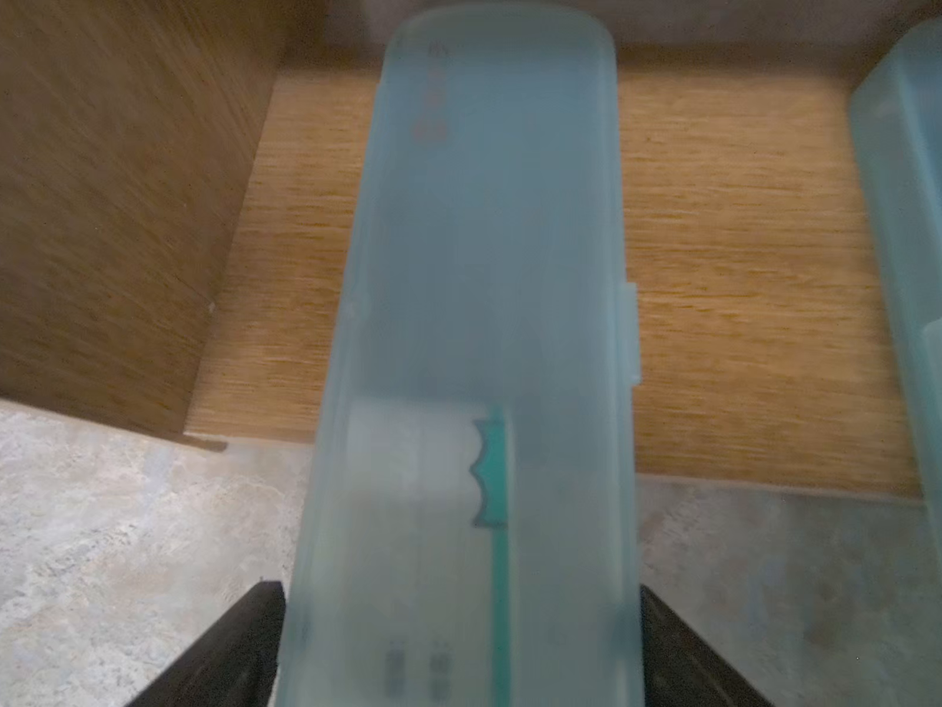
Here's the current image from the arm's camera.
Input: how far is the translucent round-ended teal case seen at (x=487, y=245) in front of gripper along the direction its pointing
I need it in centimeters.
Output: For the fingertips to be even with the translucent round-ended teal case seen at (x=487, y=245), the arm must advance 5.2 cm.
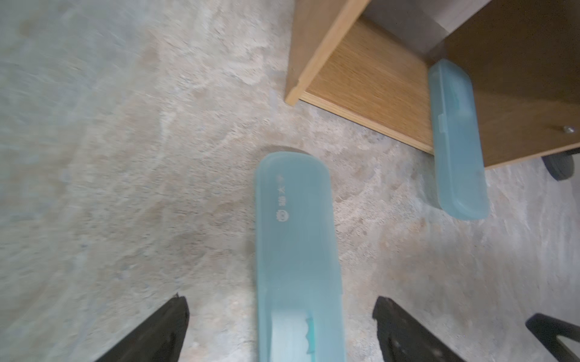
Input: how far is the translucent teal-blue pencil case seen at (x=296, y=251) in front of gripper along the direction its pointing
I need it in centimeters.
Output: For the fingertips to be even with the translucent teal-blue pencil case seen at (x=296, y=251), the arm must advance 7.8 cm.
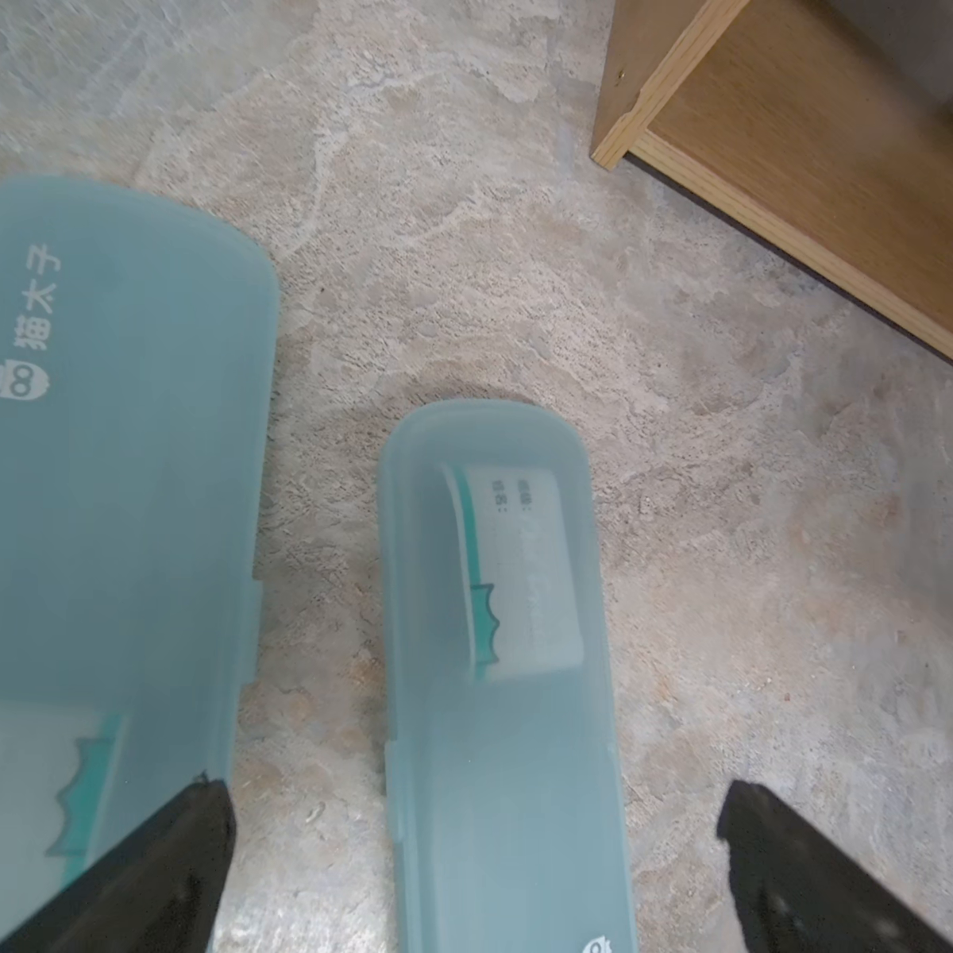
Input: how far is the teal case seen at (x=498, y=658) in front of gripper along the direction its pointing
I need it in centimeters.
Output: For the fingertips to be even with the teal case seen at (x=498, y=658), the arm must advance 6.2 cm.
